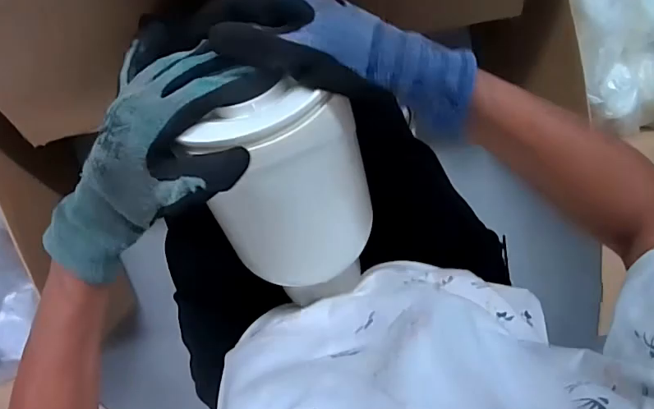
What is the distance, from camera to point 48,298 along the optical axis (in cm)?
29.4

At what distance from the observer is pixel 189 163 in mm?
268

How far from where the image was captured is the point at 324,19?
0.277 meters

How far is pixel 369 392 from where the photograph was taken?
0.262m

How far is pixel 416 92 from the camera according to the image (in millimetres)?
287

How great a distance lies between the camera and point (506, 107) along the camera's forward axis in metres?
0.292

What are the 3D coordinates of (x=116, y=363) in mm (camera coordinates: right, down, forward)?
(-388, 302, 855)

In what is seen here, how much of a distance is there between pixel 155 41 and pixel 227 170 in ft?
0.454

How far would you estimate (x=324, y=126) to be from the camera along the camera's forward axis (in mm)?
305

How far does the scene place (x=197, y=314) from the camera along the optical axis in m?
0.510

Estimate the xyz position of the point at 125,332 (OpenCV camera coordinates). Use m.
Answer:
(-0.366, 0.237, 0.853)

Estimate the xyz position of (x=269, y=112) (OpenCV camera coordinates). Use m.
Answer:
(-0.033, -0.054, 0.294)

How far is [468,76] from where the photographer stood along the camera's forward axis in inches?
11.00
